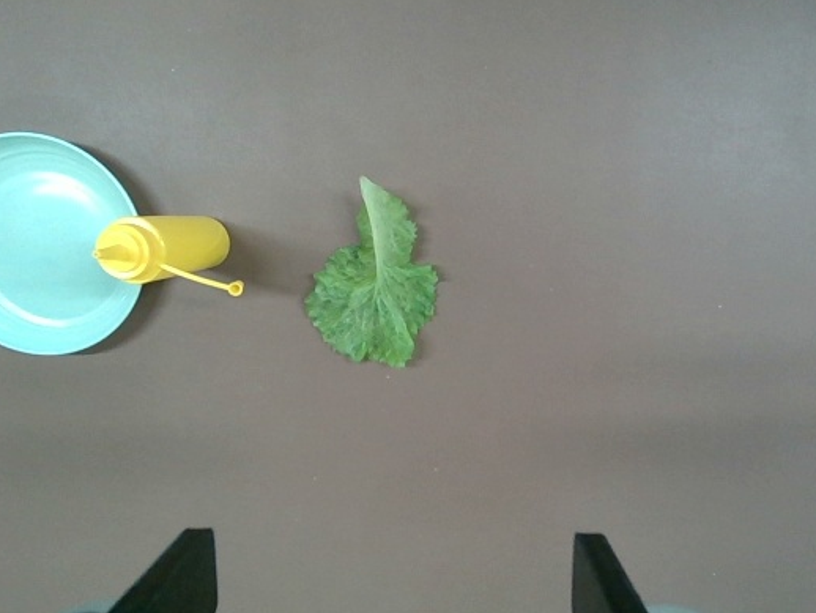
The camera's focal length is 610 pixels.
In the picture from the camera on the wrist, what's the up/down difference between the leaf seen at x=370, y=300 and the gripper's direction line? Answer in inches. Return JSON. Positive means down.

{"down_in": -1.4}

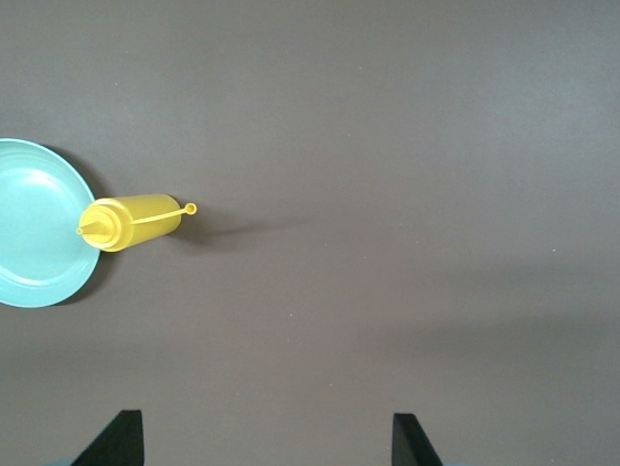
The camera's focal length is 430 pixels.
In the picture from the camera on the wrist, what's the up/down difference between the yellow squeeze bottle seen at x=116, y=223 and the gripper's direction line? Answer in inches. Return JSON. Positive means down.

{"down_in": -2.9}

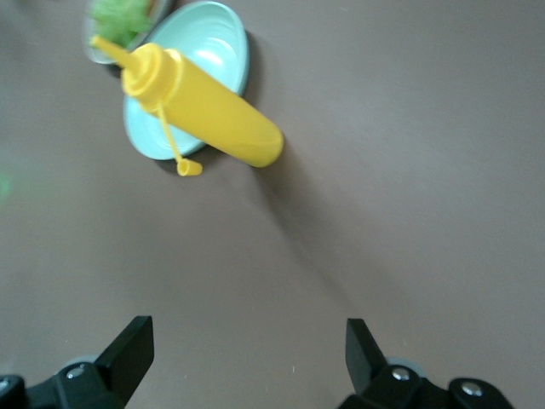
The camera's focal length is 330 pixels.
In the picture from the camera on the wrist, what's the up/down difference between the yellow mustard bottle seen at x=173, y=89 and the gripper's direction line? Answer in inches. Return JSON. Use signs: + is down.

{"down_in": -5.0}

